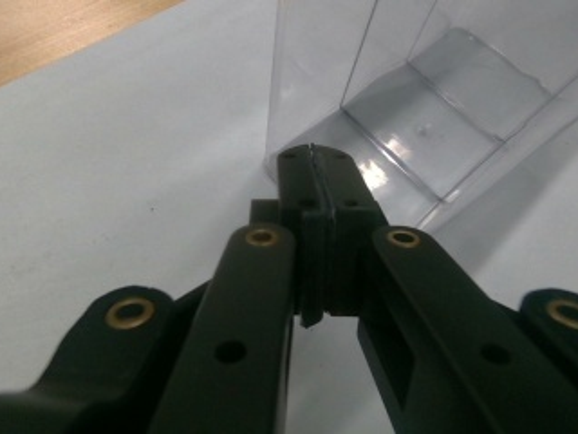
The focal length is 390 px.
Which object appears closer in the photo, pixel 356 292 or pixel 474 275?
pixel 356 292

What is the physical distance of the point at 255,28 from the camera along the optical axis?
0.587ft

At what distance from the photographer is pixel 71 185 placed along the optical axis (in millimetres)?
134

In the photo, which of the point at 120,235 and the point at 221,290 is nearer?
the point at 221,290

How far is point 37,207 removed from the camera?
0.425ft

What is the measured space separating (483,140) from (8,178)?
0.588 ft

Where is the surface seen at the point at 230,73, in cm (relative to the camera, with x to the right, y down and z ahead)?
(-2.5, -6.0, 16.4)

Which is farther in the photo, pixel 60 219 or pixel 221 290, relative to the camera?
pixel 60 219

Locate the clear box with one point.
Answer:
(445, 118)

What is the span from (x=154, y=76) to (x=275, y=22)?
64 millimetres

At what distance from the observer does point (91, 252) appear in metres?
0.125

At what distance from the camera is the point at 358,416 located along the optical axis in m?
0.113

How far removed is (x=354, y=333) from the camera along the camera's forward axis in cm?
12.3

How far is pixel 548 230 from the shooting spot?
5.71 inches

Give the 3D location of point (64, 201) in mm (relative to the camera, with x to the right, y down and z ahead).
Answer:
(-76, -5, 131)

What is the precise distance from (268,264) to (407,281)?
0.082 ft

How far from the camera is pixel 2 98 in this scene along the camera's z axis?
147 mm

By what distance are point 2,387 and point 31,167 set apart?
7.2cm
